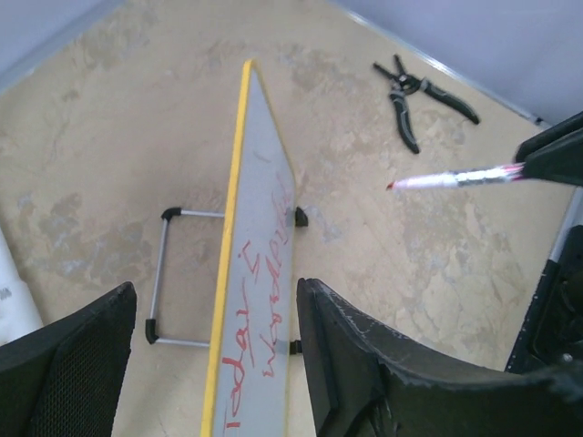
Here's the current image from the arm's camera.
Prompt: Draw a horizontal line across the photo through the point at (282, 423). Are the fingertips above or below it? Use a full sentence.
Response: The fingertips appear above the point at (282, 423) in the photo.

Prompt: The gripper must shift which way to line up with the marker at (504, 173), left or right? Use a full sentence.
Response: To bring the tool in line with the marker at (504, 173), nudge it right.

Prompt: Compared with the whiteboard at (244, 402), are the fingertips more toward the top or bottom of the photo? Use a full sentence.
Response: The fingertips are closer to the top edge than the whiteboard at (244, 402).

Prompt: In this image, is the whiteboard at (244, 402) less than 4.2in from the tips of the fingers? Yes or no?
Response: no

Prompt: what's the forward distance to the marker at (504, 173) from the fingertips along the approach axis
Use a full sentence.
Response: Counting only the direction the gripper points, the marker at (504, 173) is ahead of the jaw tips by 0.087m.

